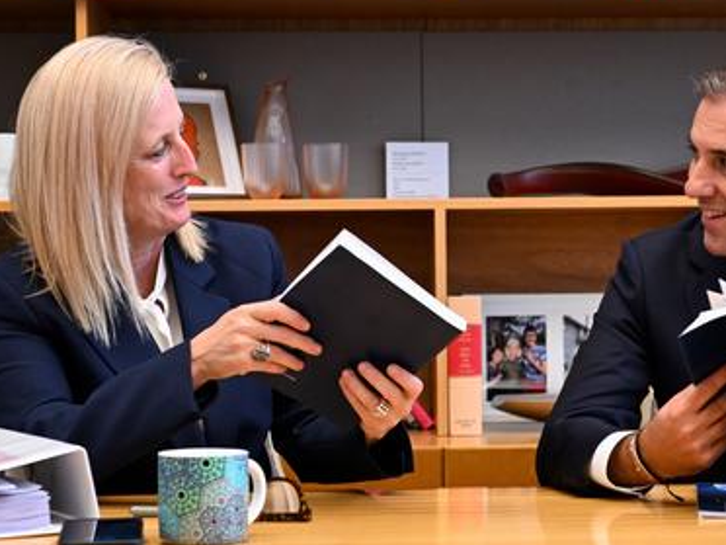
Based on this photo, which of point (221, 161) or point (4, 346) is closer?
point (4, 346)

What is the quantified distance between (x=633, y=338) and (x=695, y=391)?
0.43m

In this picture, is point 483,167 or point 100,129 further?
point 483,167

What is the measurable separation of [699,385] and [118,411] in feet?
2.23

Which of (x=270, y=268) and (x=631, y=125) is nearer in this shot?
(x=270, y=268)

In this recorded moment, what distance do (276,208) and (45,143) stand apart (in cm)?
106

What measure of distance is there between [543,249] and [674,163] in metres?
0.34

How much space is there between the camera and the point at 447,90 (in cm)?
358

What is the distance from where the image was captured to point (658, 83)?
355 cm

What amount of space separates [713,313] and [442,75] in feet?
6.34

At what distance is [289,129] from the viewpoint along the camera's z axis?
3497mm

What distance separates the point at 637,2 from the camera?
3.37m

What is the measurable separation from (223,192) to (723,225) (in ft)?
4.54

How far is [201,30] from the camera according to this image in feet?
11.8

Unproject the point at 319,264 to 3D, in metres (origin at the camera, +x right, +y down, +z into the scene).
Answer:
(-0.05, -0.01, 1.75)

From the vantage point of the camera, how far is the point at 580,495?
6.43ft

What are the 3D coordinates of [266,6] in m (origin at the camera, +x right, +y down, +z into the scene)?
(-0.20, -0.55, 3.44)

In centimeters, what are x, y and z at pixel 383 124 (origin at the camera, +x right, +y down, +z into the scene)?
(5, -32, 358)

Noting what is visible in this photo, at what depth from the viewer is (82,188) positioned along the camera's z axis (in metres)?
2.21

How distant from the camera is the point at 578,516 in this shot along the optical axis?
5.78ft

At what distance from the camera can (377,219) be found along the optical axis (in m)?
3.57
